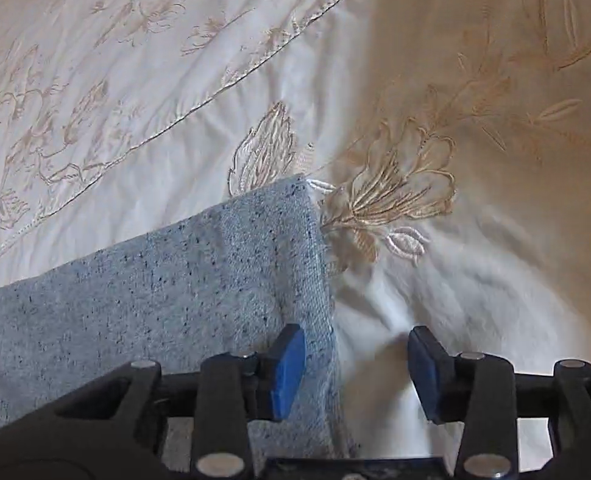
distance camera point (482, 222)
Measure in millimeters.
About 160 mm
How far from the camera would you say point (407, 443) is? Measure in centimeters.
About 14 cm
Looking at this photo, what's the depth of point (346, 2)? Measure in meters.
About 0.25 m
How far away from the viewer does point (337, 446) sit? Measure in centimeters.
About 14 cm
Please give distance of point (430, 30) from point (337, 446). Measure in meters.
About 0.19 m
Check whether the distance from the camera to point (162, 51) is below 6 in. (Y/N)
N
